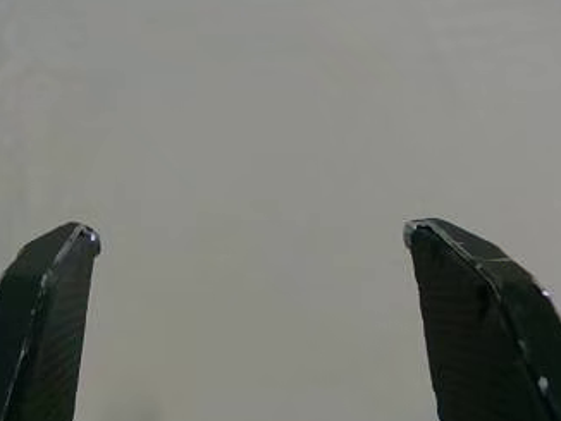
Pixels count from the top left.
The distance between the lens and the spot at (x=536, y=145) is 42 cm.
The estimated depth of the spot at (x=506, y=95) from the camera is 44 cm.
Relative to the camera, the spot at (x=9, y=181) sits at a depth of 40 cm.
Seen from the camera, the spot at (x=439, y=308) lies at a depth of 10 cm.
